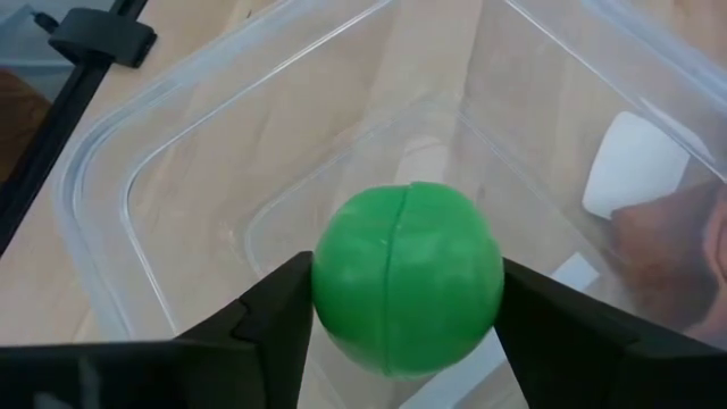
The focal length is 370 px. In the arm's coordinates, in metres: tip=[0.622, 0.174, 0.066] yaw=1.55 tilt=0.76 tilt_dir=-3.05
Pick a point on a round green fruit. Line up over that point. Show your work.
Round green fruit: pixel (406, 278)
Going straight down, the gripper lands at: (396, 270)
Gap right in the picture ≈ 0.002 m
Gap up in the picture ≈ -0.009 m
Picture right, in the arm's axes = (cos(yaw), sin(yaw)) = (cos(1.55), sin(1.55)) = (0.021, 1.000)
Picture up, in the arm's axes = (-sin(yaw), cos(yaw)) = (-1.000, 0.021)
Move = gap right · picture right + gap up · picture up = 0.002 · (0.021, 1.000) + (-0.009) · (-1.000, 0.021) = (0.009, 0.002) m
Target = tip + move = (0.622, 0.174) + (0.009, 0.002) = (0.631, 0.176) m
Distance to move = √(0.009² + 0.002²) = 0.009 m
Lined up before the move (within 0.02 m)? 0.009 < 0.02, so yes
